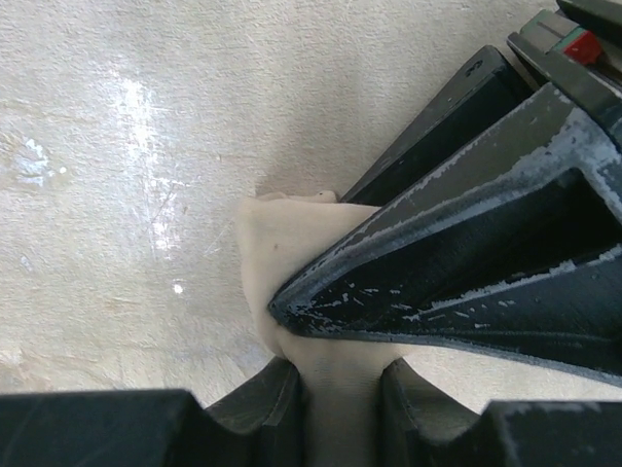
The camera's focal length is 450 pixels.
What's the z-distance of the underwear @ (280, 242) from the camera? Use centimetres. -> 10.9 cm
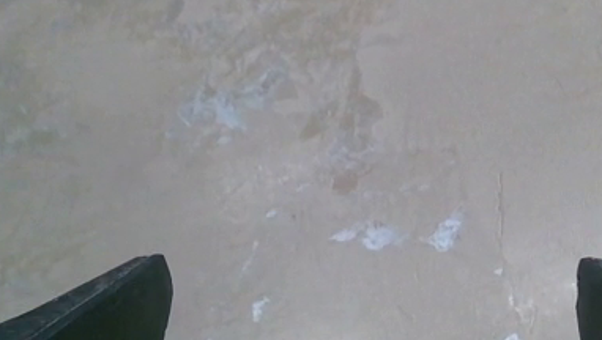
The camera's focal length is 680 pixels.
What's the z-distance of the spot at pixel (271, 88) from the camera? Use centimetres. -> 40.6 cm
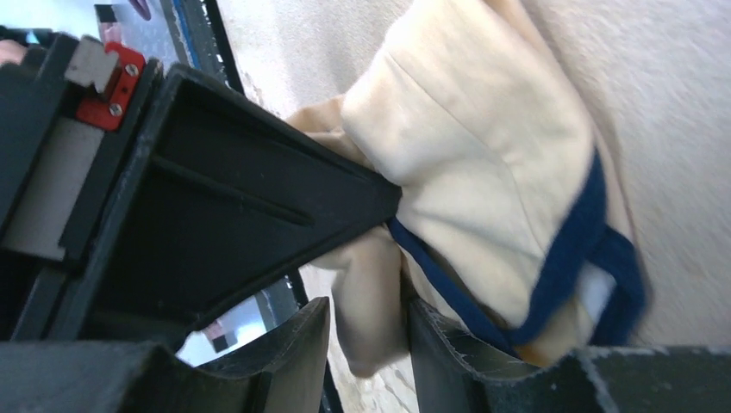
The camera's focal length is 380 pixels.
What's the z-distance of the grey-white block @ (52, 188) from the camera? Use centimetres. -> 7.5 cm
